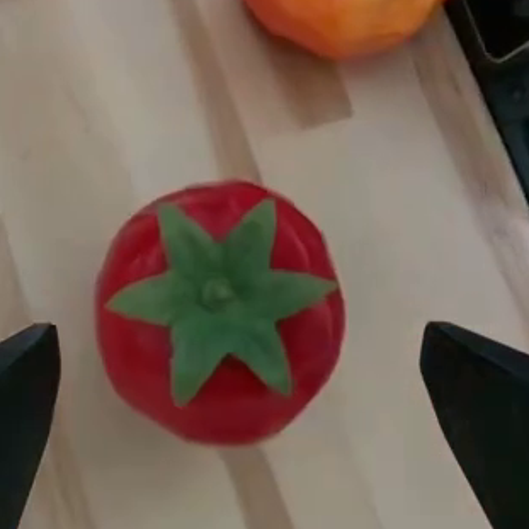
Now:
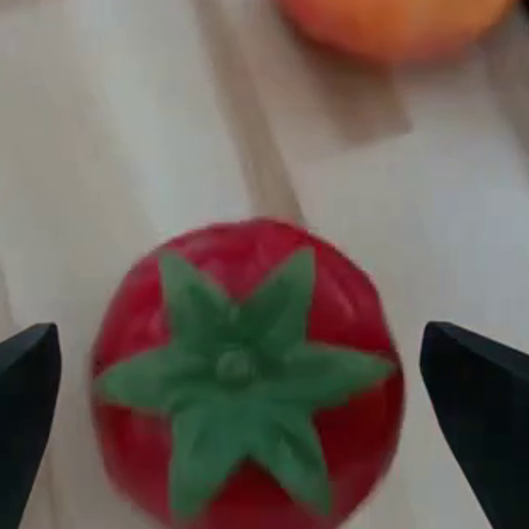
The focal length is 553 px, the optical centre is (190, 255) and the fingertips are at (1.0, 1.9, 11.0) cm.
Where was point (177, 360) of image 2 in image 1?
[172, 285]
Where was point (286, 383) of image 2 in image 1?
[256, 301]
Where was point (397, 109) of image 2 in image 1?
[342, 98]
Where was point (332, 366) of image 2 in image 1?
[290, 287]
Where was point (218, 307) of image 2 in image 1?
[203, 245]
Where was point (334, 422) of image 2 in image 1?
[292, 330]
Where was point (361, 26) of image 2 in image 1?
[313, 29]
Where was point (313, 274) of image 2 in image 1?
[275, 220]
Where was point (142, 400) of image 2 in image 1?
[144, 316]
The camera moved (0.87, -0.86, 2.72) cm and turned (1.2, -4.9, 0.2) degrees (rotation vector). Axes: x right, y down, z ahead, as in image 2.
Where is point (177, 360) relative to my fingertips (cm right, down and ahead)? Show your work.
Same point in image 1: (172, 285)
Lens distortion: small
With the camera's turn undone = (172, 285) rotated by (-1.2, 4.9, -0.2) degrees = (219, 297)
Parallax in y = 297 - 360 = -63 px
Pixels from centre = 297 - 255 = 42 px
Depth = (focal length × move down - pixels from centre × move ahead) / parallax = (553 × (-0.86) - 42 × 2.72) / (-63) = (-475.58 - 114.24) / (-63) = -589.82 / (-63) = 9.4 cm
Right of the camera = (x - centre x) × depth / focal length = (177 - 190) × 9.4 / 553 = -0.2 cm
Down from the camera = (y - centre y) × depth / focal length = (360 - 255) × 9.4 / 553 = 1.8 cm
From the fingertips = (right, down, depth) - fingertips = (-0.2, 1.8, 9.4) - (1.0, 1.9, 11.0) = (-1.2, -0.1, -1.6) cm
Would the fingertips close on that exact spot? yes
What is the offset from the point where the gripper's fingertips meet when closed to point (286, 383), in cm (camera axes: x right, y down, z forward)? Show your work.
Same point in image 1: (256, 301)
Lens distortion: small
With the camera's turn undone = (256, 301) rotated by (-1.2, 4.9, -0.2) degrees = (305, 313)
Parallax in y = 313 - 383 = -70 px
Pixels from centre = 313 - 255 = 58 px
Depth = (focal length × move down - pixels from centre × move ahead) / parallax = (553 × (-0.86) - 58 × 2.72) / (-70) = (-475.58 - 157.76) / (-70) = -633.34 / (-70) = 9.0 cm
Right of the camera = (x - centre x) × depth / focal length = (286 - 190) × 9.0 / 553 = 1.6 cm
Down from the camera = (y - centre y) × depth / focal length = (383 - 255) × 9.0 / 553 = 2.1 cm
From the fingertips = (right, down, depth) - fingertips = (1.6, 2.1, 9.0) - (1.0, 1.9, 11.0) = (0.6, 0.2, -2.0) cm
Would the fingertips close on that exact spot? yes
